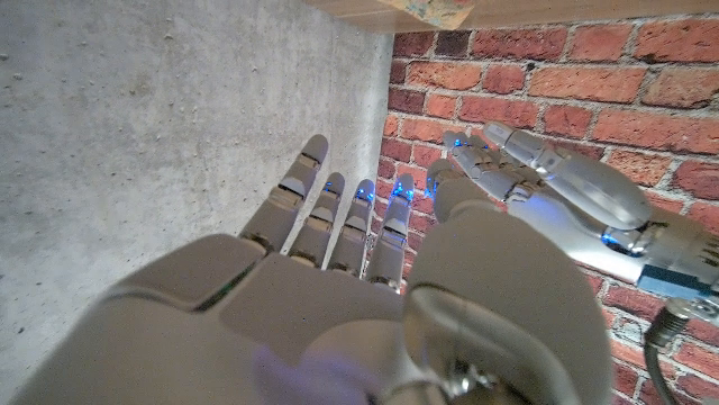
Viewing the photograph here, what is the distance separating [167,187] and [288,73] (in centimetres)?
33.0

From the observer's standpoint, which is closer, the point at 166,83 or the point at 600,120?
the point at 166,83

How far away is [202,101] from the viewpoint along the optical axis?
1.458ft

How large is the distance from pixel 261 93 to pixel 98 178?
30.0 cm

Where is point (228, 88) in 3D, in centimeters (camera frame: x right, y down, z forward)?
(-25.6, -21.5, 47.3)

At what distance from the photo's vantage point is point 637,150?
504mm

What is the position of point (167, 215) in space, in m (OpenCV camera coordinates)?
(-0.352, 0.007, 0.447)

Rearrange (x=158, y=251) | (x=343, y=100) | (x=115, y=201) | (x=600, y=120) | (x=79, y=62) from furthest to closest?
(x=343, y=100) → (x=600, y=120) → (x=158, y=251) → (x=115, y=201) → (x=79, y=62)

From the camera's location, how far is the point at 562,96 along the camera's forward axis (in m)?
0.549

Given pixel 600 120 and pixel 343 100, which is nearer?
pixel 600 120

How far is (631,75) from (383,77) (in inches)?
22.46

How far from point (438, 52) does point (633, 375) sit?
897 millimetres

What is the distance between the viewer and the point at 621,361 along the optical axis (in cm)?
62.3

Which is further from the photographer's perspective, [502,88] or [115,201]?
[502,88]

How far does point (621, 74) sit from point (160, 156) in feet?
2.837

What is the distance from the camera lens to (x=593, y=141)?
21.16 inches

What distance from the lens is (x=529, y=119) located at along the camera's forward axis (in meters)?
0.592

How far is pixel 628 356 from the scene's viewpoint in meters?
0.612

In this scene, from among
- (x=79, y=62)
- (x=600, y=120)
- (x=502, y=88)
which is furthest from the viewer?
(x=502, y=88)

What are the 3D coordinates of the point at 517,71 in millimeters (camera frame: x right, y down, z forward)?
(358, -302, 583)

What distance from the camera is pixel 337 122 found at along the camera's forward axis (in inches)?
29.34

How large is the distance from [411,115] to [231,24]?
0.487 meters

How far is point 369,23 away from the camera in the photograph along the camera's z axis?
2.133ft
